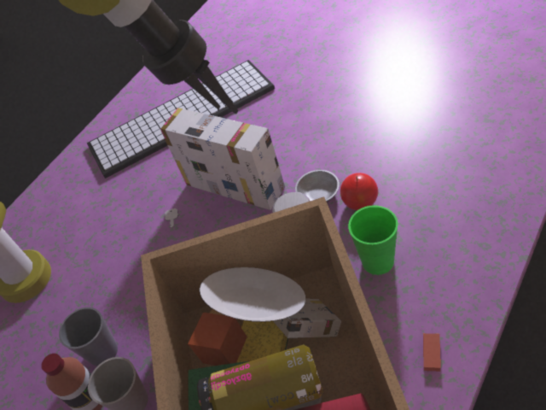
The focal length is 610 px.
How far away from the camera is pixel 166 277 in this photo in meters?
0.987

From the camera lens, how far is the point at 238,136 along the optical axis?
3.596ft

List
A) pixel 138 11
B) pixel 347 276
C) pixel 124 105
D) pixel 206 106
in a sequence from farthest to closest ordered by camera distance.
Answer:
pixel 124 105 → pixel 206 106 → pixel 347 276 → pixel 138 11

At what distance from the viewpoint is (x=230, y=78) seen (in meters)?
1.450

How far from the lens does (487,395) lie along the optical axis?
159.4 centimetres

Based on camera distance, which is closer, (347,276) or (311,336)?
(347,276)

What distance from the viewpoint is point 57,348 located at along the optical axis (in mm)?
1083

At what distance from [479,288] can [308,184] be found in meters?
0.378

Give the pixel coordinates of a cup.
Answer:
(84, 331)

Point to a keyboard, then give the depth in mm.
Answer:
(148, 125), 1407 mm

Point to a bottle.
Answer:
(69, 382)

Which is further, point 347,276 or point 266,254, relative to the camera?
point 266,254

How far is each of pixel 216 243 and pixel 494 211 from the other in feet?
1.622

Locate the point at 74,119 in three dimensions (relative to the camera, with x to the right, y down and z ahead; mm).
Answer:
(-884, -382, 2732)

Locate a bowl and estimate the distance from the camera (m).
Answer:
(318, 184), 1.195 m

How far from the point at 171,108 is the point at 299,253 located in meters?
0.575

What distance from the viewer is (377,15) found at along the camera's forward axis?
151.6 centimetres

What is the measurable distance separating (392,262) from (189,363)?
0.375m

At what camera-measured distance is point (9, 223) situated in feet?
4.310

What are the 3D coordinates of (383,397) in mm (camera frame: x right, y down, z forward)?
(158, 275, 877)

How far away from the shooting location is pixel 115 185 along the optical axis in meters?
1.320
